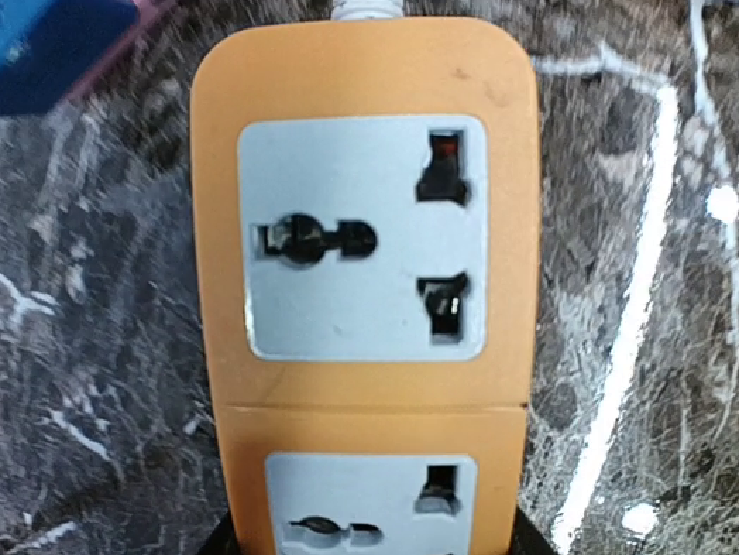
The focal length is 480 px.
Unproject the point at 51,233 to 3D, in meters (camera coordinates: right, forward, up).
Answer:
(-0.147, 0.190, 0.020)

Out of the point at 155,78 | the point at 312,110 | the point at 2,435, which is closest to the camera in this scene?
the point at 312,110

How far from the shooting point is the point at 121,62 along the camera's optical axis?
183mm

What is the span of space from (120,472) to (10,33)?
0.18 metres

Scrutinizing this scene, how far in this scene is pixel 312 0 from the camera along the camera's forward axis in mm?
167

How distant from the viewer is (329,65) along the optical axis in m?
0.06

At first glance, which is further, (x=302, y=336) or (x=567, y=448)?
(x=567, y=448)

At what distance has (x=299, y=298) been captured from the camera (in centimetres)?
6.7

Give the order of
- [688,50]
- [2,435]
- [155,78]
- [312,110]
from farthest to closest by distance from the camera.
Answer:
[2,435] > [155,78] > [688,50] > [312,110]

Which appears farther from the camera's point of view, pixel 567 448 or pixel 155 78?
pixel 155 78

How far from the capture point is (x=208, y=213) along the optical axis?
66mm

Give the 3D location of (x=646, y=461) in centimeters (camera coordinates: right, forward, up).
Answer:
(10.0, 14.6, -6.6)

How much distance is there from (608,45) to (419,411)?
153mm

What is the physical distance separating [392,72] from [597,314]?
0.12 m

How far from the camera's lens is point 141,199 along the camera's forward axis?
7.10 inches

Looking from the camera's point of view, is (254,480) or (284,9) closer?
(254,480)

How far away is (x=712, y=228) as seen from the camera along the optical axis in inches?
5.59

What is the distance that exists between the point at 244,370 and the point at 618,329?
13.0 centimetres

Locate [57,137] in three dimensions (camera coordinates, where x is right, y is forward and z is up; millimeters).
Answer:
(-148, 190, 66)

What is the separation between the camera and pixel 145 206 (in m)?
0.18

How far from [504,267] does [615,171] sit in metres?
0.11

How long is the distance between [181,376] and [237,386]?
12.2 centimetres

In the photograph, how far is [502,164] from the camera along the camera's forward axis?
2.42 inches
